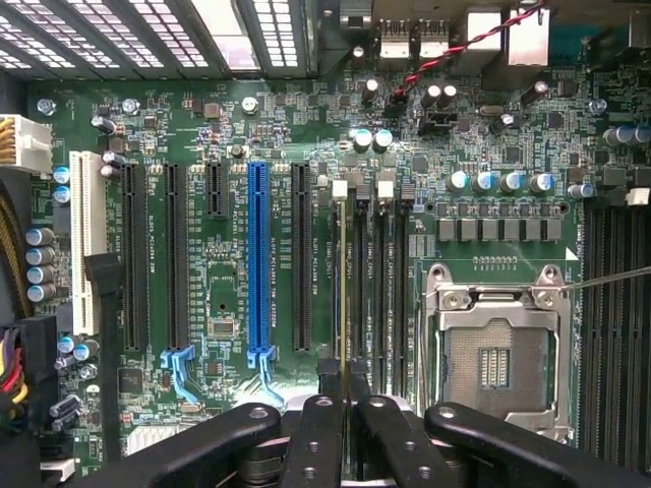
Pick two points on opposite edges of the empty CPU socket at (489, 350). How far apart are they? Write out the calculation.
Actual size ≈ 6.9 cm
Endpoints: (435, 349), (570, 352)
Size in the image = √((570 - 435)² + (352 - 349)²) = 135 px
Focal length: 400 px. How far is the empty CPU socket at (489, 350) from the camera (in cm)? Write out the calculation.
Depth = focal length · actual size / size in the image = 400 · 6.9 / 135 = 20.4 cm
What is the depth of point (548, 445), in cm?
8.6
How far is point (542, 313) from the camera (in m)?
0.192
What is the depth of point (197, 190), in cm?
19.7
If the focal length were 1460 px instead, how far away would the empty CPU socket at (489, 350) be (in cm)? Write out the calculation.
Depth = focal length · actual size / size in the image = 1460 · 6.9 / 135 = 74.6 cm
